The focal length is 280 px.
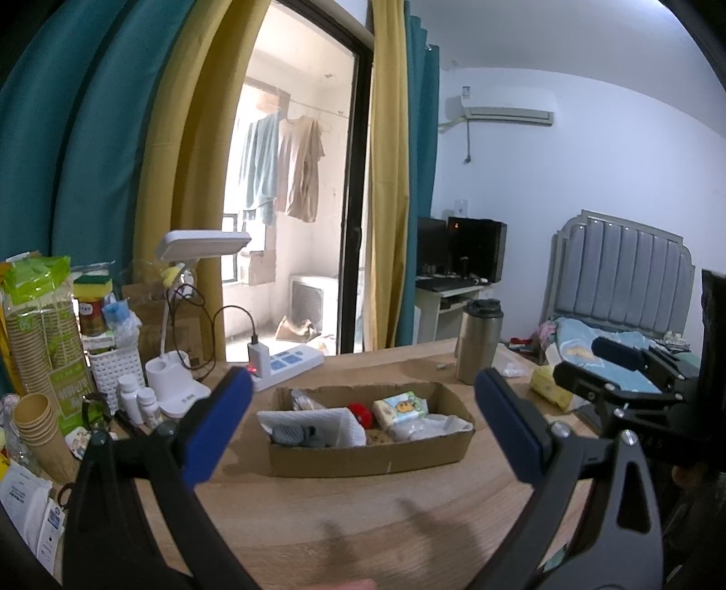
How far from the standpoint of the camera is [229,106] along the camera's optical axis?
1.644ft

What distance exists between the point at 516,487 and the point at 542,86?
2.679 metres

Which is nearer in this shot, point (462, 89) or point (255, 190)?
point (255, 190)

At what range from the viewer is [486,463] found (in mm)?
310

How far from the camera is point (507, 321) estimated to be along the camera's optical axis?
2067 mm

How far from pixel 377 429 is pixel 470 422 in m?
0.130

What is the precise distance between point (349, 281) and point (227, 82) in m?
1.110

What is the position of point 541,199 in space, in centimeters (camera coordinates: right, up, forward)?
(142.1, 74.1, 178.0)

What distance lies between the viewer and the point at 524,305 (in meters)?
1.980

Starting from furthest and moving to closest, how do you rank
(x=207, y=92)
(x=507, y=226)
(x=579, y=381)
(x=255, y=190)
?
1. (x=507, y=226)
2. (x=255, y=190)
3. (x=207, y=92)
4. (x=579, y=381)

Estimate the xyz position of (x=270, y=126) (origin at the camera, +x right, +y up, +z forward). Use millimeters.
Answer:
(-560, 1024, 1429)

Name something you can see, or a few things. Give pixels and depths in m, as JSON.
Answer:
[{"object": "table", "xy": [363, 522], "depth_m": 0.228}, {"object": "cardboard box", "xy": [370, 456], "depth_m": 0.280}]

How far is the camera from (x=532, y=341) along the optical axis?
1926 mm

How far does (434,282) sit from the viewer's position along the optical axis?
1.583m

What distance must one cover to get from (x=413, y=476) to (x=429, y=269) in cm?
168.5

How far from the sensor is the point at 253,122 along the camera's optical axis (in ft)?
4.933

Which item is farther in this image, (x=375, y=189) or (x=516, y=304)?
(x=516, y=304)

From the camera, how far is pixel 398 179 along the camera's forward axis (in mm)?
1140
